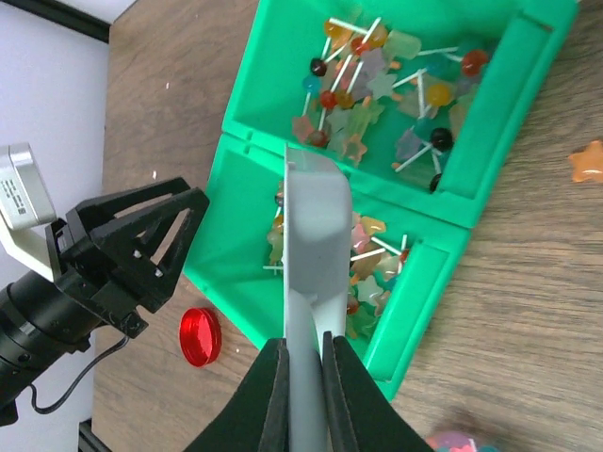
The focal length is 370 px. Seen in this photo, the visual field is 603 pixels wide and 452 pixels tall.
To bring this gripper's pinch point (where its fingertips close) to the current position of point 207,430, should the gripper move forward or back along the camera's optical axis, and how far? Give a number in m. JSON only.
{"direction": "back", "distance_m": 0.040}

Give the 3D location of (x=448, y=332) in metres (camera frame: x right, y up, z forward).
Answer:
(0.096, -0.069, 0.237)

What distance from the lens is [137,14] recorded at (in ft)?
1.896

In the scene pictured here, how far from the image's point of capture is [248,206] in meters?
0.313

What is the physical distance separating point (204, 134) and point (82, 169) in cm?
36.9

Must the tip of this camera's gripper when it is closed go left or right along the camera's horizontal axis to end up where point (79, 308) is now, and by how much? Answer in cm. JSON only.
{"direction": "left", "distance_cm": 14.3}

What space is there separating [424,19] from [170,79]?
0.372 meters

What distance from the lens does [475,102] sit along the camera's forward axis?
0.189 metres

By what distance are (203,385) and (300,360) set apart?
380 millimetres

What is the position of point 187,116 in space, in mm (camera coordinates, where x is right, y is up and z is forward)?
(-140, 138, 459)

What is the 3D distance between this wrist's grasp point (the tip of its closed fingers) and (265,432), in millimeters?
41

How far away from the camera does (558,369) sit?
19.8cm

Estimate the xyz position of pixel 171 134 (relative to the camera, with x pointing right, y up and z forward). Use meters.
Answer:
(-0.170, 0.121, 0.484)

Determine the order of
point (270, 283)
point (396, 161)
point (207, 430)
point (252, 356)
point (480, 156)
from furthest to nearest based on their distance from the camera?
point (252, 356)
point (270, 283)
point (396, 161)
point (480, 156)
point (207, 430)

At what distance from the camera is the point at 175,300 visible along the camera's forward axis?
0.459m

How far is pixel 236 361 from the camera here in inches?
14.81

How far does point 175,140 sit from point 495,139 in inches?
15.51

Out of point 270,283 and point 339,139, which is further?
point 270,283

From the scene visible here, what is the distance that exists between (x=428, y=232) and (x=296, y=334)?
5.36 inches

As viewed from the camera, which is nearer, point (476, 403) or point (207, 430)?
point (207, 430)

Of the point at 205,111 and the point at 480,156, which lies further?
the point at 205,111

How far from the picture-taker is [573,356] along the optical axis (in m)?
0.194

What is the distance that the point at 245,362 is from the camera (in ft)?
1.205

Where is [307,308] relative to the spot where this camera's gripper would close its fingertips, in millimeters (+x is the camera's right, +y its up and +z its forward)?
(1, 11, 8)

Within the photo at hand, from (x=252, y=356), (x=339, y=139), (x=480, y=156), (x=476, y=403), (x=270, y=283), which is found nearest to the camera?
(x=480, y=156)

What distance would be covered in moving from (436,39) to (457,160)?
0.334ft

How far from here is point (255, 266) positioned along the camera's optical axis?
0.330 meters
